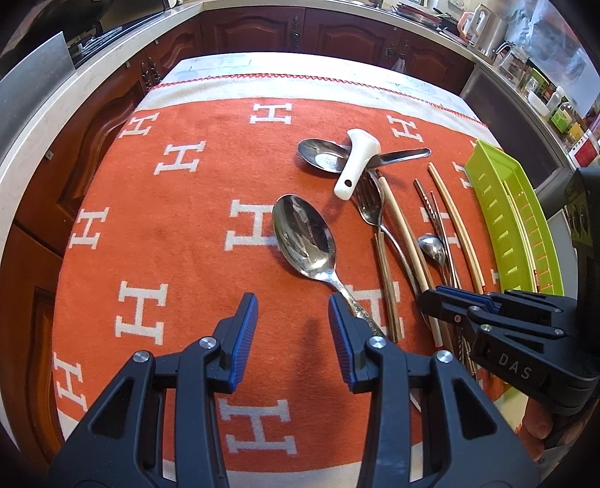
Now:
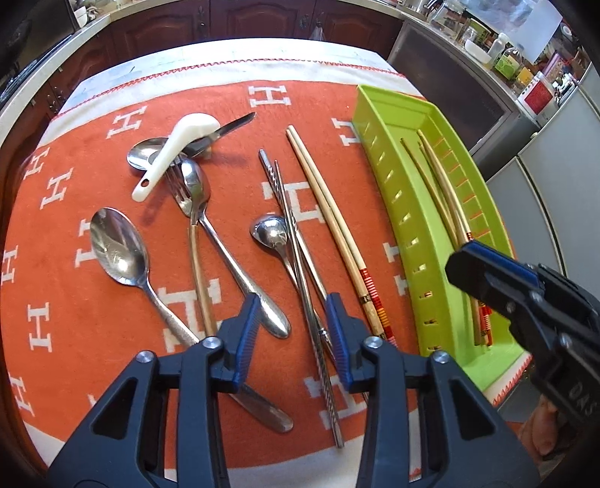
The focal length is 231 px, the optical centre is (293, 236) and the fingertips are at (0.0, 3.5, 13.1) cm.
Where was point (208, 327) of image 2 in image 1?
[393, 322]
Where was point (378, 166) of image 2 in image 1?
[488, 209]
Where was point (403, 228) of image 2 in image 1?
[507, 258]
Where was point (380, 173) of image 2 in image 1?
[490, 215]
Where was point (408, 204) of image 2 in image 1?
[513, 242]
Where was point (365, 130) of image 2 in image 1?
[478, 178]
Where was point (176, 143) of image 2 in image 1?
[363, 155]
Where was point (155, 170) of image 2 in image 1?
[353, 174]
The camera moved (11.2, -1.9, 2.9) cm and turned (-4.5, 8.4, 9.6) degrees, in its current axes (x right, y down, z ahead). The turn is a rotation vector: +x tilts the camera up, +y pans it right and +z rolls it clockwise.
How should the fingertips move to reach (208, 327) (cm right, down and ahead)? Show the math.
Match in image 1: (393, 322)
Lens distortion: too large to triangulate
Depth by eye ≈ 13.2 cm
Right of the camera ≈ -5.4 cm
Down from the camera ≈ 5.8 cm
Offset = (right, down, depth) − fingertips = (-5.4, 5.8, 13.2) − (0.0, 3.5, 13.1) = (-5.4, 2.3, 0.1) cm
Would closing now pinch that exact spot? no
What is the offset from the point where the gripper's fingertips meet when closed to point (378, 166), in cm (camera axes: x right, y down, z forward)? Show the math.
Match in image 1: (488, 209)
Lens distortion: too large to triangulate
Depth by eye ≈ 19.8 cm
Right of the camera ≈ 7.8 cm
Down from the camera ≈ -6.5 cm
Offset = (right, down, depth) − fingertips = (7.8, -6.5, 19.8) − (0.0, 3.5, 13.1) = (7.8, -10.0, 6.7) cm
Would closing now pinch that exact spot? no
